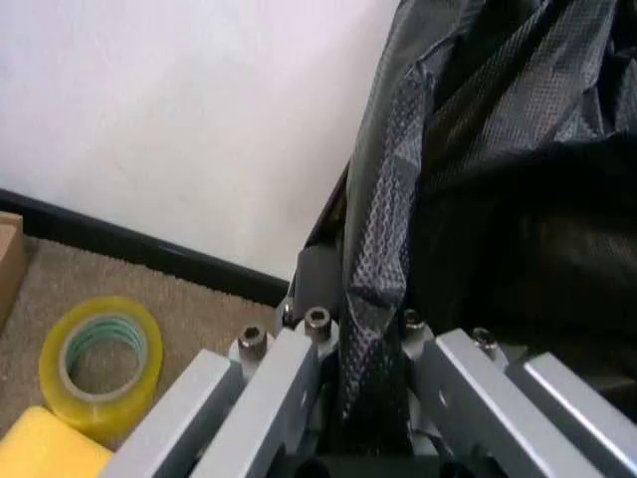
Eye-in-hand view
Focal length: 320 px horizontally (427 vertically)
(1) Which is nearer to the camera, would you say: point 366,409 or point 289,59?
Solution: point 366,409
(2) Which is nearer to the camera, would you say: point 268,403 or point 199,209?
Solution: point 268,403
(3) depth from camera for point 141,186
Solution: 40 cm
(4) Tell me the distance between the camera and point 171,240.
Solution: 46 cm
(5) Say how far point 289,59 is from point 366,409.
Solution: 31 cm
